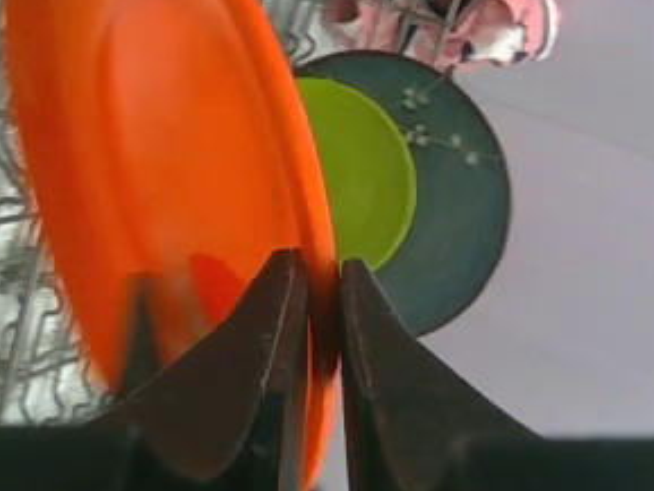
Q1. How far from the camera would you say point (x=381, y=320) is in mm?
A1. 109 millimeters

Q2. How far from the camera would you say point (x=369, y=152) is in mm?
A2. 618 millimeters

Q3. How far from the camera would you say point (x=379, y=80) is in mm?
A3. 621 millimeters

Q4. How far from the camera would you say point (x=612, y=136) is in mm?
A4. 1036 millimeters

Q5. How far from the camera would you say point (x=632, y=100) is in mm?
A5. 941 millimeters

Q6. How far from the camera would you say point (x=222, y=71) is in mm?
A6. 160 millimeters

